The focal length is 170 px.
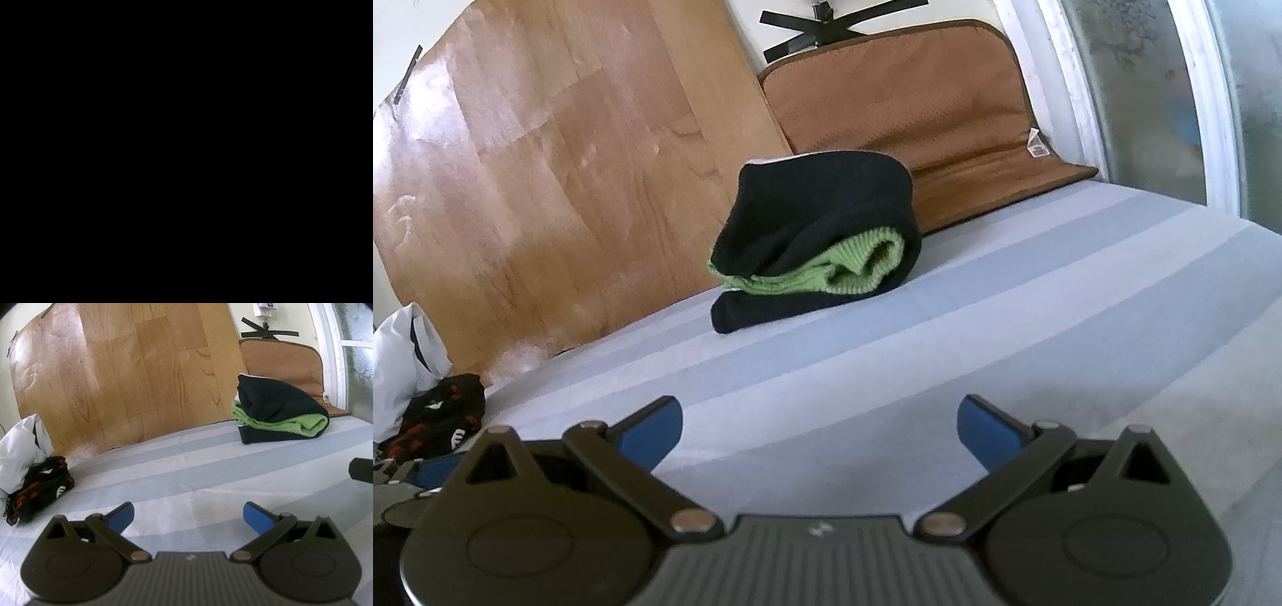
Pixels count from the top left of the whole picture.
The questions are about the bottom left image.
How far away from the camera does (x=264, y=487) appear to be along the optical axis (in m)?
0.201

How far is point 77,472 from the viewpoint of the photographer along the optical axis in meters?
0.389

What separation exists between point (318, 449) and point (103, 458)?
0.510 metres

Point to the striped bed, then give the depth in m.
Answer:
(186, 466), 0.293 m

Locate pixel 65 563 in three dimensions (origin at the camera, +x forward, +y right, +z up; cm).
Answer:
(4.3, -4.5, -3.6)

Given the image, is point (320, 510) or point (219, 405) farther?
point (219, 405)

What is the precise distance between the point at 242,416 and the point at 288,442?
104mm

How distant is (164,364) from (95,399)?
23.0 centimetres

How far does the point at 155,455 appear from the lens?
0.368 meters

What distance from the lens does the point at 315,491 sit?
0.169 metres

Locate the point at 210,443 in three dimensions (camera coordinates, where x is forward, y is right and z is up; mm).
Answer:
(359, 41, 41)

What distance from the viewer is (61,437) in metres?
0.470

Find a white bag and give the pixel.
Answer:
(19,447)

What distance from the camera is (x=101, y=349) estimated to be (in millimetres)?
370

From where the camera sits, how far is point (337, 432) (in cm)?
27.5

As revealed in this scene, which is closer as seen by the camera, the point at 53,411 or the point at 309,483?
the point at 309,483

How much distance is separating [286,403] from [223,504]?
0.256 metres

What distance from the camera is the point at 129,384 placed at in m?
0.438

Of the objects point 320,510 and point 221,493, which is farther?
point 221,493
